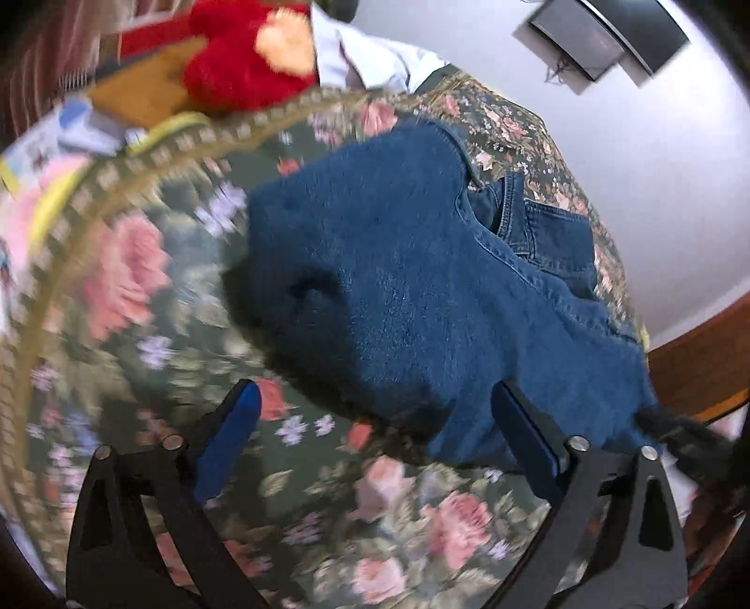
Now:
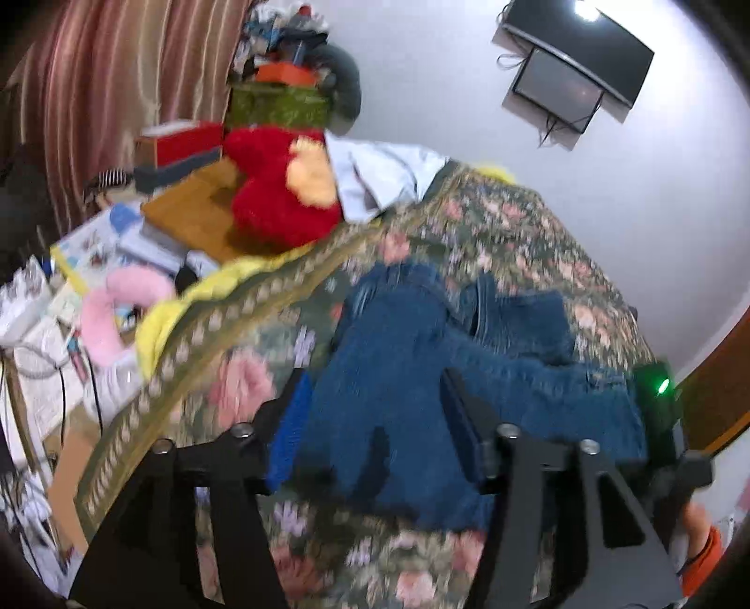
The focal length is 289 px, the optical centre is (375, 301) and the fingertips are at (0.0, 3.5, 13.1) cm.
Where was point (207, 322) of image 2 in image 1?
[97, 183]
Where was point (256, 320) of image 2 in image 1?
[164, 166]
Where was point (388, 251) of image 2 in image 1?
[369, 122]
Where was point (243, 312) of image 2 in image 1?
[155, 165]
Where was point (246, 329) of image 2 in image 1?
[145, 183]
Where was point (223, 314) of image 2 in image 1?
[122, 170]
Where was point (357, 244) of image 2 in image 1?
[330, 105]
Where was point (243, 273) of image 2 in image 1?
[169, 128]
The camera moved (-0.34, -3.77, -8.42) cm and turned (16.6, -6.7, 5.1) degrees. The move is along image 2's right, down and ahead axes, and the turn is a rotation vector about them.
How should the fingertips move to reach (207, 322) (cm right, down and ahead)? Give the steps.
Match in image 1: (97, 183)
Lens distortion: too large to triangulate
Depth by eye ≈ 19.8 cm
Right of the camera ≈ -13.1 cm
Down from the camera ≈ 1.6 cm
From the fingertips = (right, down, depth) - fingertips = (-13.1, 1.6, 19.8) - (0.0, 3.5, 13.1) = (-13.1, -1.9, 6.7) cm
Between the fingers? no
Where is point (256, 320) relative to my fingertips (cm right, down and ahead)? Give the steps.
Match in image 1: (164, 166)
Lens distortion: too large to triangulate
Depth by eye ≈ 21.8 cm
Right of the camera ≈ -9.6 cm
Down from the camera ≈ 1.5 cm
From the fingertips = (right, down, depth) - fingertips = (-9.6, 1.5, 21.8) - (0.0, 3.5, 13.1) = (-9.6, -2.0, 8.7) cm
Between the fingers? no
